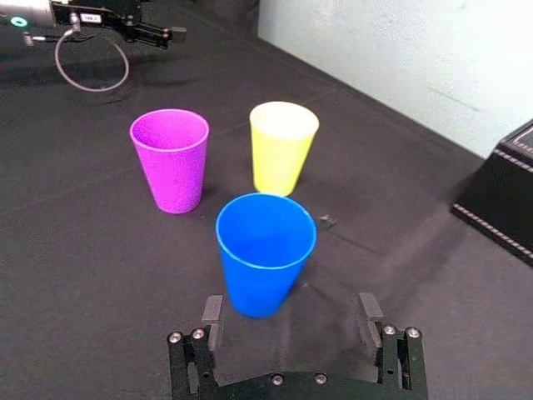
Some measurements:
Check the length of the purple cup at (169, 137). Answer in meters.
Roughly 0.09 meters
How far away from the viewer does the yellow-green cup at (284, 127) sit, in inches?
Roughly 12 inches
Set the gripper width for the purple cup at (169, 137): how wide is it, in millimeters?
Roughly 56 millimeters
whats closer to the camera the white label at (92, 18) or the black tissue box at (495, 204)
The black tissue box
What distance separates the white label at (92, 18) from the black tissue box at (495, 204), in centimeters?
Roughly 50 centimeters
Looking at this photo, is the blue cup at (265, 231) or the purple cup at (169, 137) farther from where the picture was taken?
The purple cup
